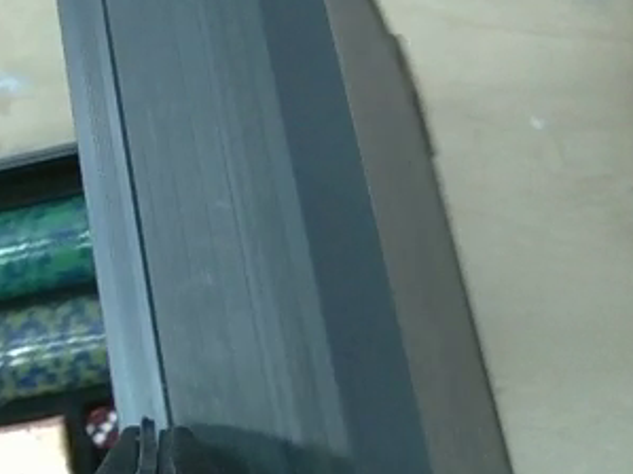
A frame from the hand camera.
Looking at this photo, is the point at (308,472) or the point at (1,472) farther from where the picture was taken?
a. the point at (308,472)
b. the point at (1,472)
b.
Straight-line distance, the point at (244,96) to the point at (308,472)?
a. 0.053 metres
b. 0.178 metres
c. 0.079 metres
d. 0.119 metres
a.
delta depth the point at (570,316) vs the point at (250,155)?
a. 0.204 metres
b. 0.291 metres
b.
